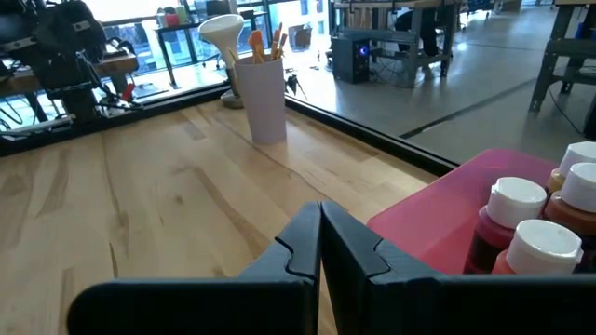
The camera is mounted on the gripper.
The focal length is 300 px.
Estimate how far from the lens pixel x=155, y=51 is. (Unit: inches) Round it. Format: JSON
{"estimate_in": 158}
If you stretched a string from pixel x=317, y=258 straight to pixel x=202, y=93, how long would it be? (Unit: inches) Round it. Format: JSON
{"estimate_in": 29}
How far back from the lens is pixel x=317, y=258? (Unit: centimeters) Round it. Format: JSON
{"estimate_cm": 7}
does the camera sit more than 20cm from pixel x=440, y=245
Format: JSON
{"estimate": true}
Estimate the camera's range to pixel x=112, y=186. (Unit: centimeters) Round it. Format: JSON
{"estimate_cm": 43}
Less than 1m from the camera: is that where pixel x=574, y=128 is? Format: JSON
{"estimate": false}
